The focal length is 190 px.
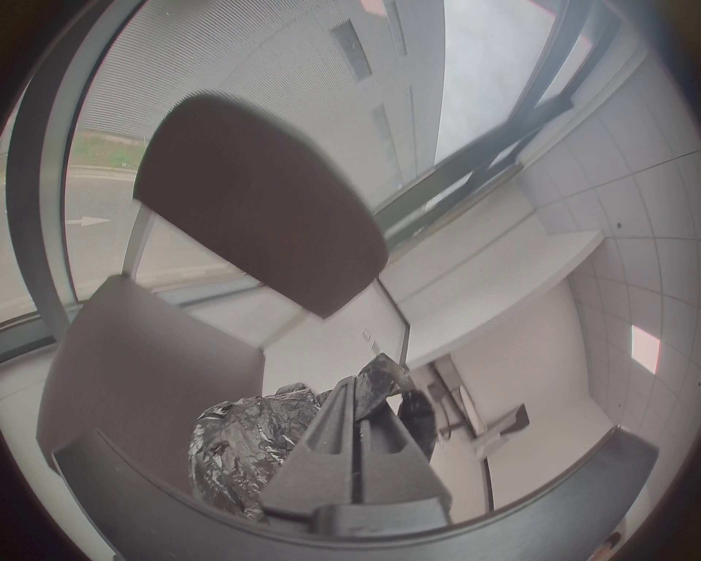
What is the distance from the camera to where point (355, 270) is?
31.1cm

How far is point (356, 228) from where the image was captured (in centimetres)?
25.6

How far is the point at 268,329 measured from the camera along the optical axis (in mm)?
930

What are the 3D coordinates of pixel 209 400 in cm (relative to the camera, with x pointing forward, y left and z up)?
(23.3, 23.2, -19.6)

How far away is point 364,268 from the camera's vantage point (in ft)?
1.04

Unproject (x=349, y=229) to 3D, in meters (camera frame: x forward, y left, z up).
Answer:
(0.254, 0.002, 0.072)

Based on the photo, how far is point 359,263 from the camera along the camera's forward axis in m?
0.30

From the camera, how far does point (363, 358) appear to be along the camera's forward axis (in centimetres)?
143.1

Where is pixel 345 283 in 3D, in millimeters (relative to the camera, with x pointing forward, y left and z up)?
(324, 8, -4)

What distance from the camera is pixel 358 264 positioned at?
30.3cm

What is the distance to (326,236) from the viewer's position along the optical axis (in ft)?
0.83

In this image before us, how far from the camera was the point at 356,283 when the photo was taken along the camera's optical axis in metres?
0.33
